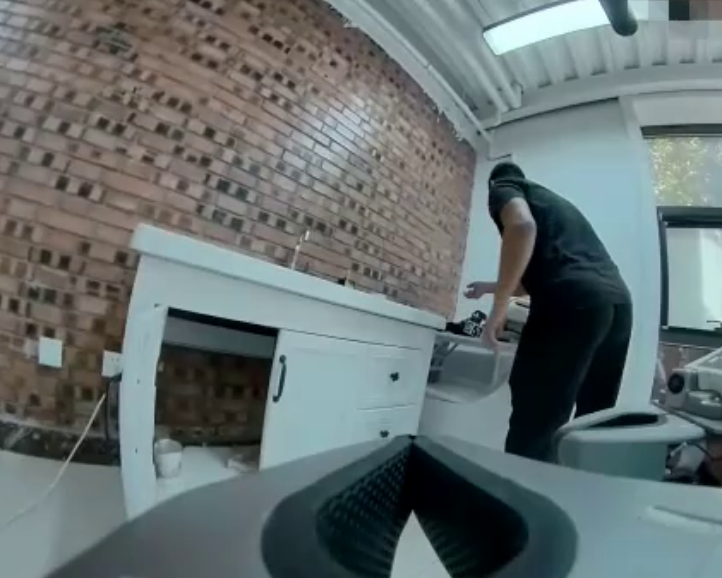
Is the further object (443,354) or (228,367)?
(443,354)

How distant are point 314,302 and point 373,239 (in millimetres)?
816

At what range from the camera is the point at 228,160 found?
966 mm

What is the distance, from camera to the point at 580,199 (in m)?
1.409

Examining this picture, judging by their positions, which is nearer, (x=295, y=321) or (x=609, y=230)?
(x=295, y=321)

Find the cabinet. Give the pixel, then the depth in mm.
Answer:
(292, 378), 664 mm

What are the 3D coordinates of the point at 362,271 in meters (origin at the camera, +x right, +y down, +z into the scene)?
(0.008, -0.093, 1.398)

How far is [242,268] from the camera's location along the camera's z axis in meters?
0.557

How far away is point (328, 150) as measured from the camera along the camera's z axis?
4.084 ft

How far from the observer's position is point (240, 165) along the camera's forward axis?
99.9cm

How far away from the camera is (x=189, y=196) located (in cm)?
88.9

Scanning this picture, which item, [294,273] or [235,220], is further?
[235,220]

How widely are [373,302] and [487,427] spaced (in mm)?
894

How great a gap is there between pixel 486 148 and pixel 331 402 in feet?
8.124

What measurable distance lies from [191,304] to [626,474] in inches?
27.00

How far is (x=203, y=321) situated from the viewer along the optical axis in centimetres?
91.0

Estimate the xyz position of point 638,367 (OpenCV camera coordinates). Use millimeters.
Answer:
(1626, 444, 949)

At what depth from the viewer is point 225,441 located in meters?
0.967
